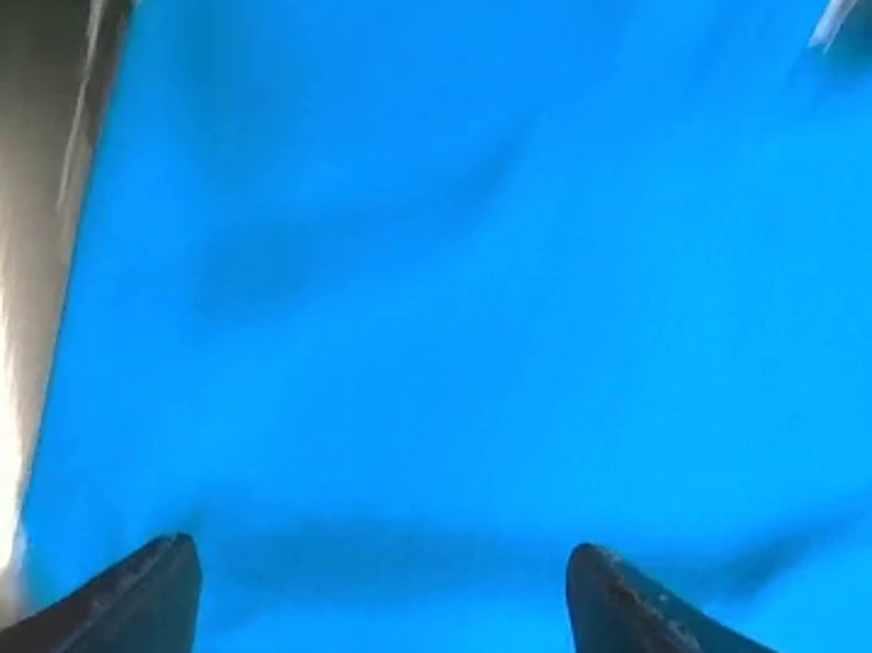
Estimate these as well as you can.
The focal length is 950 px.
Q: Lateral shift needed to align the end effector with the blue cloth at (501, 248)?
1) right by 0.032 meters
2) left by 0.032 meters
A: 1
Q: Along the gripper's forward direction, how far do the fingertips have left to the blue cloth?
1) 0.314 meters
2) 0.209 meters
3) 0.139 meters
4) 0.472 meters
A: 3
